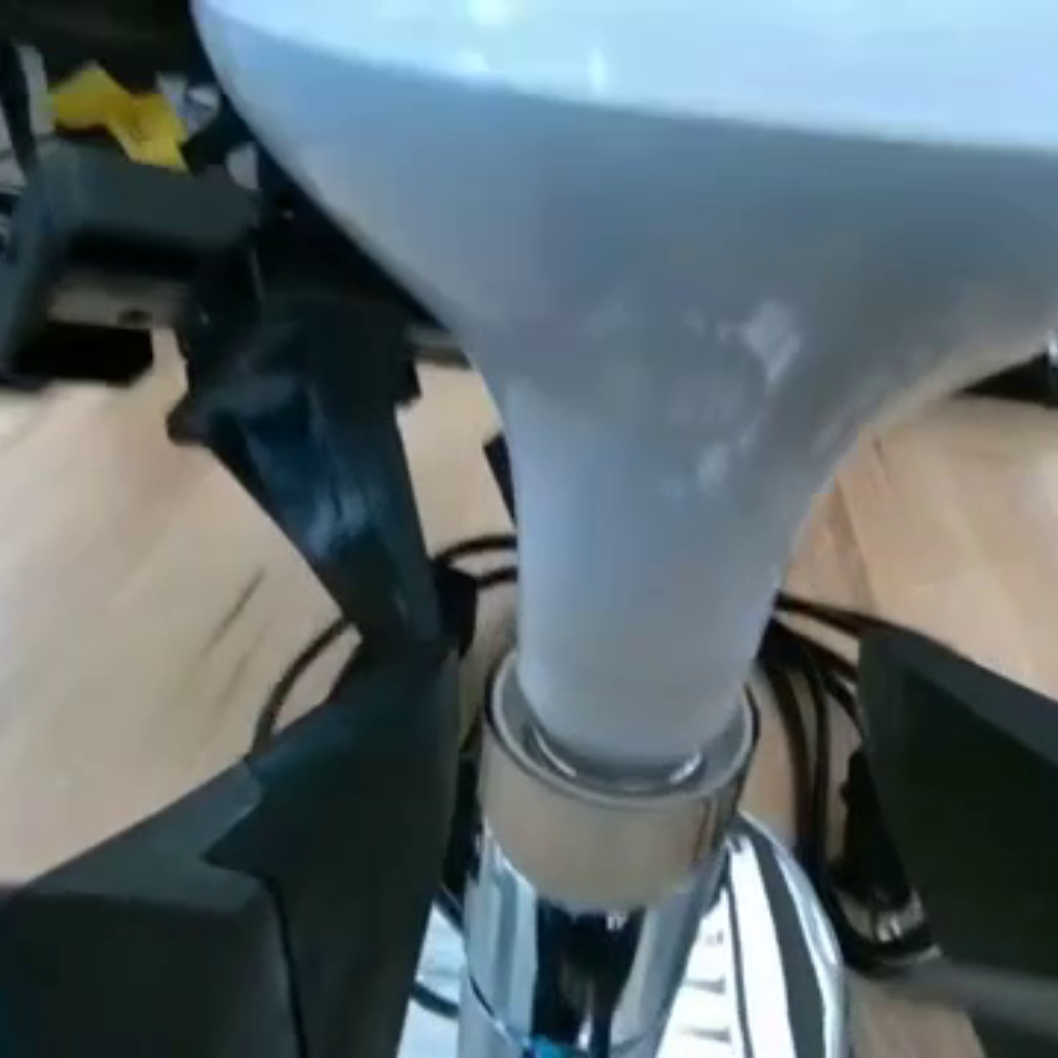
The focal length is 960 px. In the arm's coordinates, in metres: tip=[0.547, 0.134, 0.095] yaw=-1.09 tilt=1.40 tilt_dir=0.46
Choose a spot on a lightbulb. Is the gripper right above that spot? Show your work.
Lightbulb: pixel (753, 295)
Going straight down, the gripper lands at: (610, 1004)
Gap right in the picture ≈ -0.006 m, ignoring height (the point only appears right of the landing spot because of the viewpoint)
Gap up in the picture ≈ -0.026 m, ignoring height (the point only appears above the landing spot because of the viewpoint)
Picture right, in the arm's axes = (cos(yaw), sin(yaw)) = (cos(-1.09), sin(-1.09)) = (0.462, -0.887)
Picture up, in the arm's axes = (-sin(yaw), cos(yaw)) = (0.887, 0.462)
Move = gap right × picture right + gap up × picture up = -0.006 × (0.462, -0.887) + (-0.026) × (0.887, 0.462) = (-0.026, -0.007) m
Target = tip + move = (0.547, 0.134) + (-0.026, -0.007) = (0.521, 0.127) m
Distance to move = √((-0.026)² + (-0.007)²) = 0.027 m
Lined up (within 0.02 m)? 0.027 ≥ 0.02, so no
